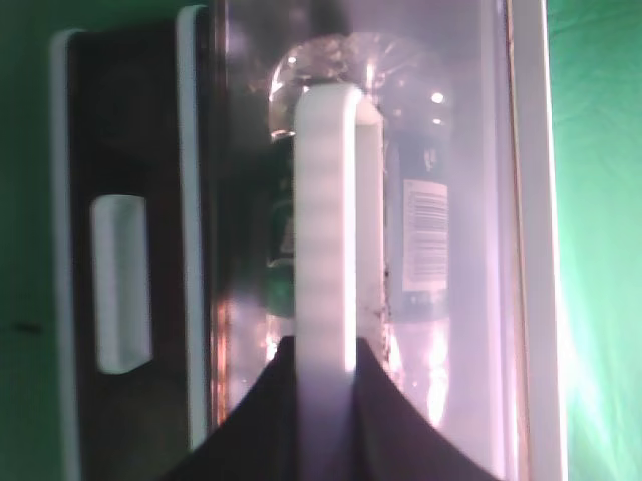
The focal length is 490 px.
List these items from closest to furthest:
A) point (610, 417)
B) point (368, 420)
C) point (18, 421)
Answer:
point (368, 420) → point (18, 421) → point (610, 417)

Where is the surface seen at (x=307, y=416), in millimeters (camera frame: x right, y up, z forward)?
(-3, -36, 92)

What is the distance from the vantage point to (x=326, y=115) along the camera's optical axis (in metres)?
0.095

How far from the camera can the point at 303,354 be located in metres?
0.093

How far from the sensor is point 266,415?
8.0 centimetres

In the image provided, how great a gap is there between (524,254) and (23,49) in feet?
1.018

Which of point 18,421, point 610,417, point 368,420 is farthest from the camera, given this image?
point 610,417

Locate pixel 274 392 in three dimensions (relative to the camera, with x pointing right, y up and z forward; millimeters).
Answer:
(-9, -30, 87)

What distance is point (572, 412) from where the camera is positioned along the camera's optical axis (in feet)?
1.472

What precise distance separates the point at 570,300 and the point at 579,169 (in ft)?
0.391

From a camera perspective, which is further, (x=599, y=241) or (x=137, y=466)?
(x=599, y=241)

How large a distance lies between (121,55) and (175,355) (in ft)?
0.637

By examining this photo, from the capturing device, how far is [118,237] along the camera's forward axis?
29.1cm

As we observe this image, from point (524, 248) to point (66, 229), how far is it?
0.272 m

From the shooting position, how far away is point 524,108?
9.46 inches

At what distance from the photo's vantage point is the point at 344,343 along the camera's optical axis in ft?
0.301

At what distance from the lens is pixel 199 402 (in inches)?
11.50

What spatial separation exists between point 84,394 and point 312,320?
27.3cm

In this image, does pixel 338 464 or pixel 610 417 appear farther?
pixel 610 417

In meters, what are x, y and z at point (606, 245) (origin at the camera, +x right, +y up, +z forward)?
(0.255, -0.020, 0.447)

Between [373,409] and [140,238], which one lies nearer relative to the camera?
[373,409]

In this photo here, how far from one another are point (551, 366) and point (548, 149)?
0.339ft

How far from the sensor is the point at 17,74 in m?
0.296
